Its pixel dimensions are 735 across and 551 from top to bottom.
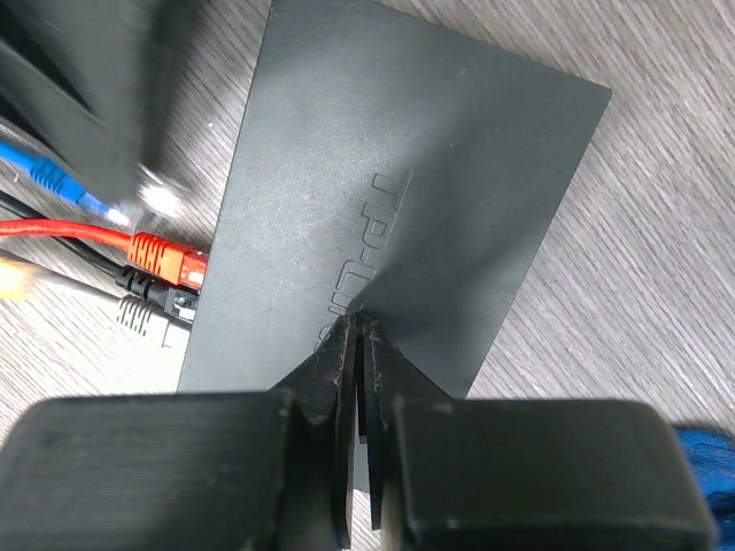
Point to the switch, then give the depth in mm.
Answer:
[391,195], 136 mm

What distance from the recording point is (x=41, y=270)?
0.593 ft

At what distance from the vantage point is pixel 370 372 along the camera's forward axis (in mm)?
95

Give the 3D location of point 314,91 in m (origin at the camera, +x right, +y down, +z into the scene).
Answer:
(-0.016, -0.053, 0.130)

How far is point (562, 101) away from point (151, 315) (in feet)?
0.51

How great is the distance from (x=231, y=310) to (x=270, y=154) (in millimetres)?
54

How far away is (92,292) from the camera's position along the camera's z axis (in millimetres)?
180

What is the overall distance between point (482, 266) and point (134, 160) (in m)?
0.11

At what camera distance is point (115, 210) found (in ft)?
0.56

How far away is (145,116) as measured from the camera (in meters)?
0.12

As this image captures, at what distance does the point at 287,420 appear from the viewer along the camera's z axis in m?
0.04

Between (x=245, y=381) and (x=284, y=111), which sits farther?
(x=245, y=381)

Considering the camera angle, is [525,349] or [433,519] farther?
[525,349]

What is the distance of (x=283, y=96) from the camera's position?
131 millimetres

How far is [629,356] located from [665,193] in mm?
61

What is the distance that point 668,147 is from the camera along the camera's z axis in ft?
0.48

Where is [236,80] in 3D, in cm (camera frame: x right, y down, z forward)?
(-4.6, -6.8, 15.6)

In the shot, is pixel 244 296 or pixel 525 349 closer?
pixel 244 296
